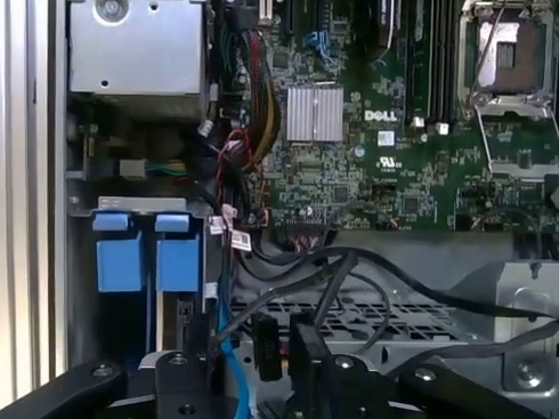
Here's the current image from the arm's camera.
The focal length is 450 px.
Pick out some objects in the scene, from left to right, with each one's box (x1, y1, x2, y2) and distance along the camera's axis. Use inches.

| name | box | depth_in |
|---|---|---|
| black cable | [191, 180, 222, 216] | 12.2 |
| black cable | [252, 233, 307, 266] | 14.5 |
| silver heatsink | [286, 87, 343, 143] | 13.9 |
| black cable | [349, 272, 391, 355] | 14.8 |
| black cable | [479, 207, 544, 259] | 14.5 |

